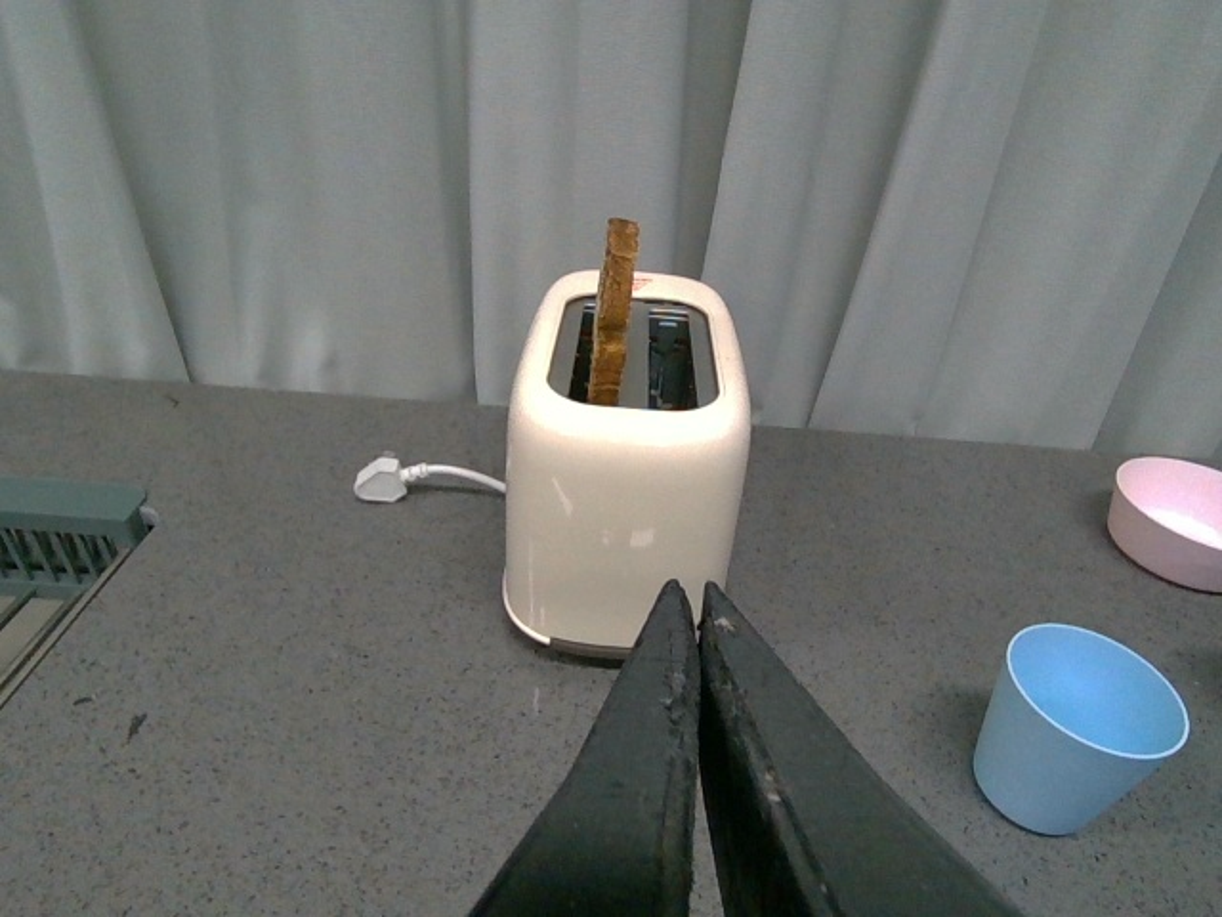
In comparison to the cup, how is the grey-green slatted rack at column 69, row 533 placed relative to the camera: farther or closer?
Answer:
Farther.
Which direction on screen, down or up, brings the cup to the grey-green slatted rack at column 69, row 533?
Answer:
Up.
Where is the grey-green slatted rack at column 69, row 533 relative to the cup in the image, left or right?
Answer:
Left.
